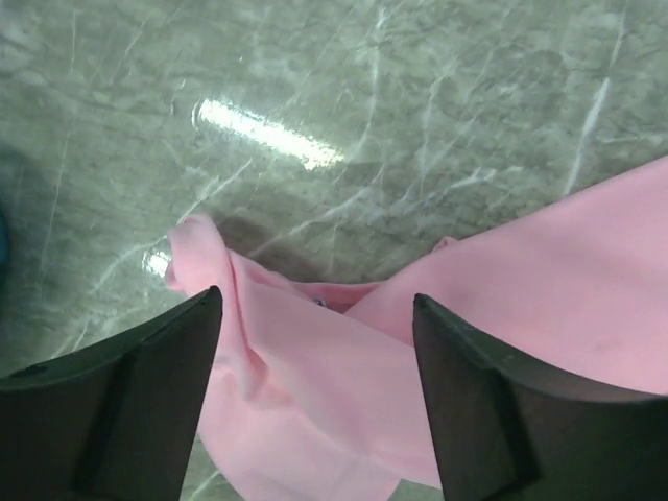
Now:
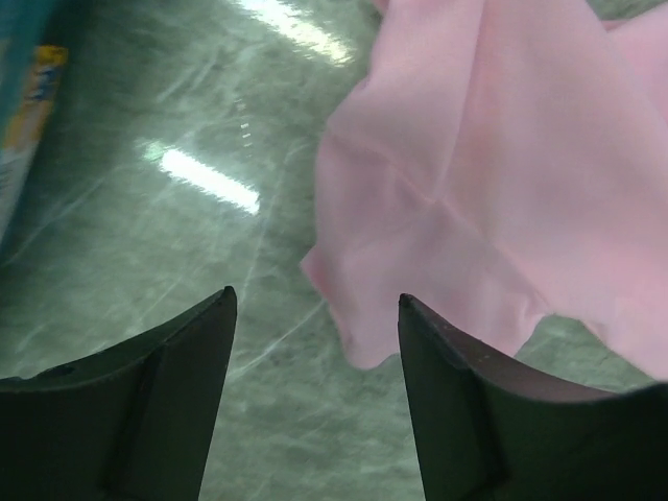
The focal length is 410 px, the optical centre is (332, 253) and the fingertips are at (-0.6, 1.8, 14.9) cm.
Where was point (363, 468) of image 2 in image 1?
out of view
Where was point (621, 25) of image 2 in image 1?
[368, 294]
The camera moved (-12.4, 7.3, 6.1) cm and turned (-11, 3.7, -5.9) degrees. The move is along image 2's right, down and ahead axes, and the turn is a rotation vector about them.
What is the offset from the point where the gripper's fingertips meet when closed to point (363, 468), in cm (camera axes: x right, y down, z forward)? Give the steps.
Same point in image 1: out of view, so can't triangulate
Estimated depth: about 27.8 cm
Right of the camera = (x - centre x) * depth / focal length = (363 - 332) * 27.8 / 410 = 2.1 cm
Down from the camera = (y - centre y) * depth / focal length = (468 - 253) * 27.8 / 410 = 14.6 cm
Offset = (right, down, depth) - fingertips = (2.1, 14.6, 27.8) - (-0.6, 1.8, 14.9) = (2.7, 12.8, 12.9) cm
Is that point where the fingertips would close? no
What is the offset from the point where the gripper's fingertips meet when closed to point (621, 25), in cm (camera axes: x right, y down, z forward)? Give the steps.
Same point in image 1: (368, 294)
Lens distortion: small
Without the rotation = (368, 294) rotated by (11, -3.7, 5.9) degrees = (341, 217)
Parallax in x = 341 - 621 = -280 px
Pixels from centre = 341 - 332 = 9 px
Depth = (focal length * move right - pixels from centre * move ahead) / parallax = (410 * (-12.4) - 9 * 6.1) / (-280) = (-5084 - 54.9) / (-280) = -5138.9 / (-280) = 18.4 cm
Right of the camera: about 13.2 cm
Down from the camera: about -10.4 cm
Offset = (right, down, depth) - fingertips = (13.2, -10.4, 18.4) - (-0.6, 1.8, 14.9) = (13.8, -12.2, 3.5) cm
Is that point where the fingertips would close? no
